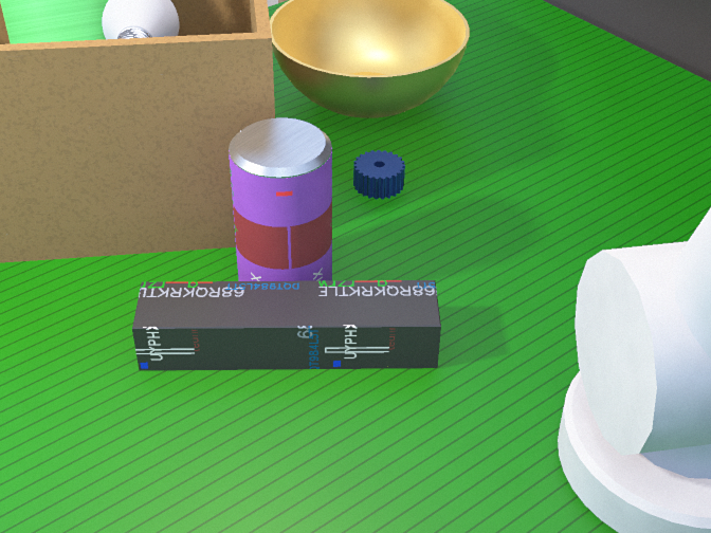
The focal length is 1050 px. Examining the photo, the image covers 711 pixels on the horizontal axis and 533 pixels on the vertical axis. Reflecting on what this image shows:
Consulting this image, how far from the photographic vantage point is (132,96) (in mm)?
692

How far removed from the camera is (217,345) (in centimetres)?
66.9

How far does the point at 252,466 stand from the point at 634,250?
0.832 feet

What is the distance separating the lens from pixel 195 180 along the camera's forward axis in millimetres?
740

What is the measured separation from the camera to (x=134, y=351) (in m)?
0.696

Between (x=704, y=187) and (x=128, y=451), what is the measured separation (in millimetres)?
502

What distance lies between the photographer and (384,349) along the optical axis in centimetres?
67.5

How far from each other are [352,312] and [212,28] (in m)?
0.327

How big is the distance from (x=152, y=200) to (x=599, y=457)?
35.7cm

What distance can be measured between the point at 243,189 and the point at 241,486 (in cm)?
18.5

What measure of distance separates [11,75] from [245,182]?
0.167 meters

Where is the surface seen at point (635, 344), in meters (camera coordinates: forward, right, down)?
(0.527, 0.140, 0.039)

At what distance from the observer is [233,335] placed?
66.4 centimetres

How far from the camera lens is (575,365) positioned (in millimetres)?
692

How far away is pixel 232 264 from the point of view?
0.767 meters

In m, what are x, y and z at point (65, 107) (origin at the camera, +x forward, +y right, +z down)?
(0.690, -0.191, -0.105)

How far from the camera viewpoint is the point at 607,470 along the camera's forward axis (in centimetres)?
58.1

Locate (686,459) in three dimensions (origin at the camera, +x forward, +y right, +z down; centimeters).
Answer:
(57.0, 17.9, 10.5)
